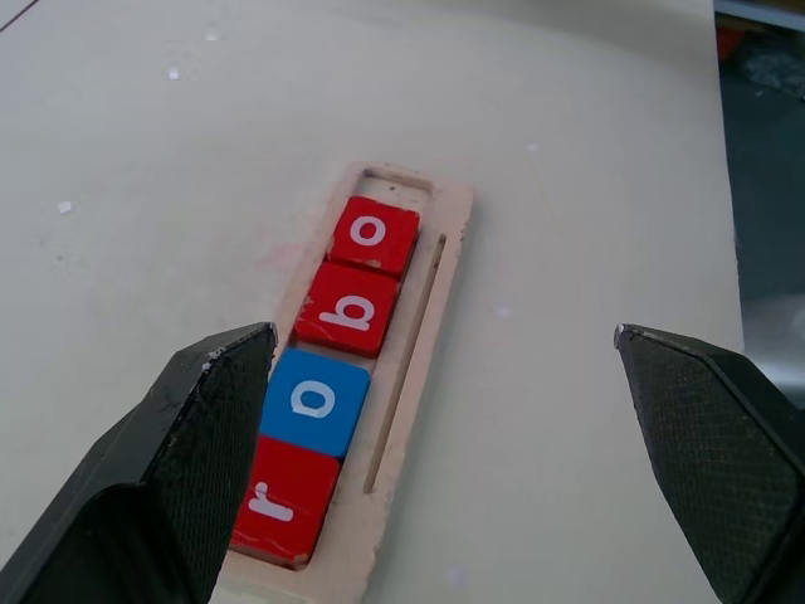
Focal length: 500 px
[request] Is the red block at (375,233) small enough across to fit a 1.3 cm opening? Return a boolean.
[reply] false
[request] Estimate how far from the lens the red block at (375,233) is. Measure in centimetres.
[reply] 20.1 cm
